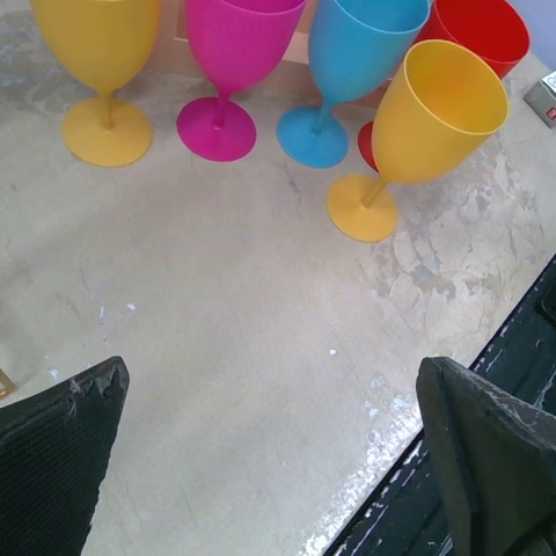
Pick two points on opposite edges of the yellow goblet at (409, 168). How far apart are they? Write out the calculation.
Real size: about 18.2 cm
Edge pixels: (368, 241), (474, 54)
Size in the image = sqrt((474 - 368)^2 + (241 - 54)^2) = 215 px
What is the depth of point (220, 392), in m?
0.378
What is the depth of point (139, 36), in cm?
32.0
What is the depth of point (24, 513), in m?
0.094
